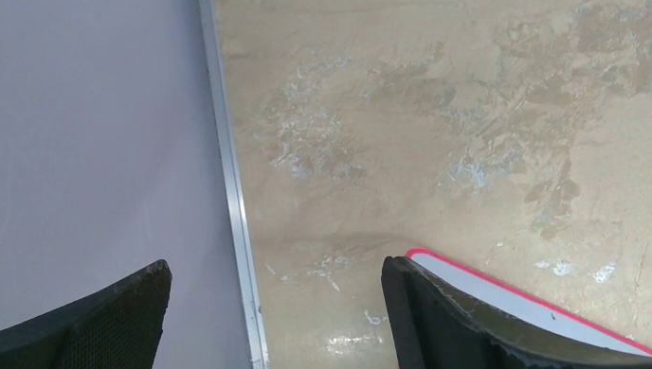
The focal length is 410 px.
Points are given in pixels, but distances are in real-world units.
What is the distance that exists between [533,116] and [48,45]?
37.4cm

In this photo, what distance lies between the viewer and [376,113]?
0.386 m

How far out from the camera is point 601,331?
1.252 feet

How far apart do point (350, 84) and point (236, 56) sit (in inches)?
4.45

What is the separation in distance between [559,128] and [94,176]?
378 mm

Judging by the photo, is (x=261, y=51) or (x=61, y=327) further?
(x=261, y=51)

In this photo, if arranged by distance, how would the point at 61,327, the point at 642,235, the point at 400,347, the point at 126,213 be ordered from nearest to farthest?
the point at 61,327 → the point at 400,347 → the point at 126,213 → the point at 642,235

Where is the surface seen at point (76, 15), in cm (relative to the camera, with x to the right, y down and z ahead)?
(-14.1, -9.5, 22.3)

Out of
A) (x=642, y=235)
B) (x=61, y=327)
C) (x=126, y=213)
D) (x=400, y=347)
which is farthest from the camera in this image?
(x=642, y=235)

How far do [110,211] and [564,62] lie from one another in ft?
1.278

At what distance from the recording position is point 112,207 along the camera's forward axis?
23.4 centimetres

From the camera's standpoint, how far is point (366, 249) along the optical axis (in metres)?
0.392

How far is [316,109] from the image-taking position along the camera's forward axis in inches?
15.32

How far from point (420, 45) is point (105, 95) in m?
0.272

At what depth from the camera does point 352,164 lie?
39.0 cm

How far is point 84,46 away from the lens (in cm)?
22.7

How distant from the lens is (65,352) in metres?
0.073

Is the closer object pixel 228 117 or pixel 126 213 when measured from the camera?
pixel 126 213

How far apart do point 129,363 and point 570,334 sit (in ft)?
1.335

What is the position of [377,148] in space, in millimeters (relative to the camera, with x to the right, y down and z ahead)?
(48, -34, 388)

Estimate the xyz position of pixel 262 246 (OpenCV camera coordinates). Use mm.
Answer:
(-63, 61, 397)

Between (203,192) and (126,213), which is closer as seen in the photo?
(126,213)

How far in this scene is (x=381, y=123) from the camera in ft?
1.268
